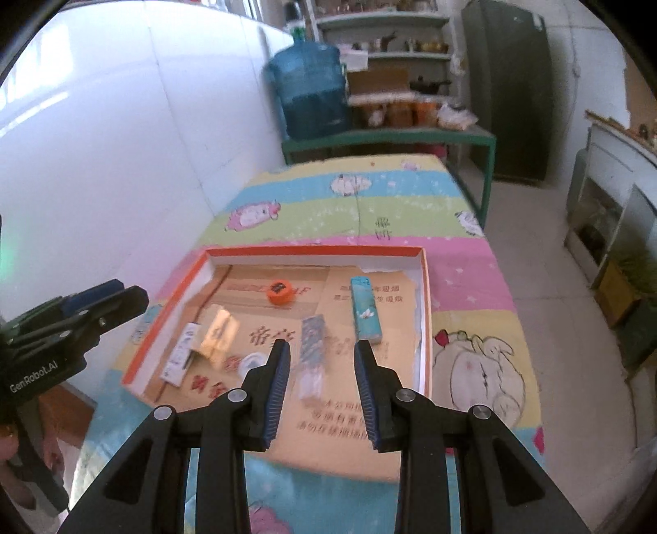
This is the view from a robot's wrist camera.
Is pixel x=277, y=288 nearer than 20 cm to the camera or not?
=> No
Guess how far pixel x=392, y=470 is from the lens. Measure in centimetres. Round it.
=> About 14 cm
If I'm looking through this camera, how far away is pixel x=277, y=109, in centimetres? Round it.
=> About 80 cm
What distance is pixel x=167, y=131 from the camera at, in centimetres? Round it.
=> About 35 cm
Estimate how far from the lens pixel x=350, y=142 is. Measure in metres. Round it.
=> About 0.81 m
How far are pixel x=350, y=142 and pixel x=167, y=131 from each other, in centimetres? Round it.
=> About 64 cm
